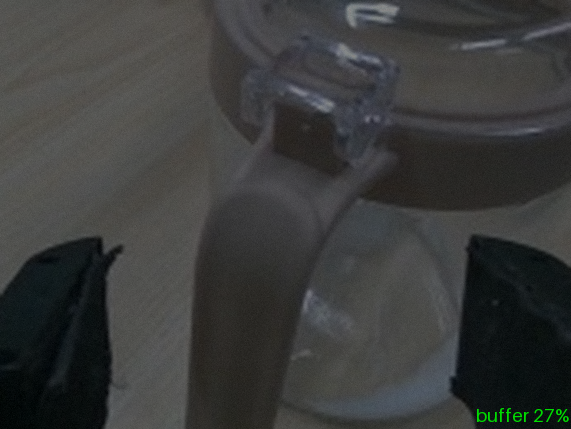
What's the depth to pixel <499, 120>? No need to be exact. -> 11 cm
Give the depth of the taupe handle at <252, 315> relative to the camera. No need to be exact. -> 11 cm
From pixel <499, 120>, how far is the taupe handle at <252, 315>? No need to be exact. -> 5 cm
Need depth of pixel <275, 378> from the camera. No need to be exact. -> 12 cm
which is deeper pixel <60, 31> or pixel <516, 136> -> pixel <60, 31>
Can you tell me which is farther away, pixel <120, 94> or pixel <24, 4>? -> pixel <24, 4>
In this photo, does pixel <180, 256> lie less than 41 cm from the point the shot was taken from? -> yes
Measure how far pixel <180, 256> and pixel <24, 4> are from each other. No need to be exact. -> 16 cm
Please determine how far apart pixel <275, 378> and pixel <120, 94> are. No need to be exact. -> 17 cm
